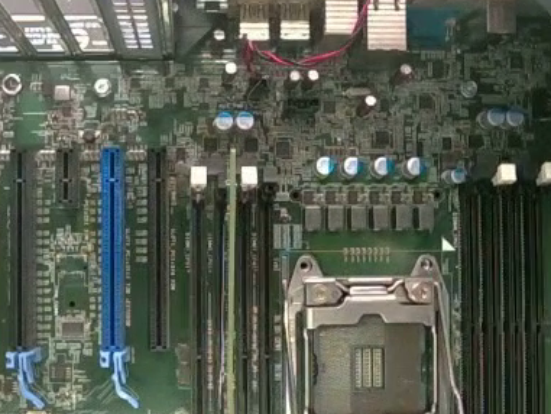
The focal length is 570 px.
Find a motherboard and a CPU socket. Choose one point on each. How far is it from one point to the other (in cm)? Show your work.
Motherboard: pixel (167, 256), depth ≈ 26.1 cm
CPU socket: pixel (369, 379), depth ≈ 26.0 cm
Offset across the image ≈ 10.8 cm
Depth offset = 26.1 - 26.0 = 0.1 cm
Straight-line distance = √(offset across the image² + depth offset²) = √(10.8² + 0.1²) = 10.8 cm
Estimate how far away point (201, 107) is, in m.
0.264
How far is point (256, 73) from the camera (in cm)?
24.3
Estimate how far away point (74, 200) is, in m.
0.257
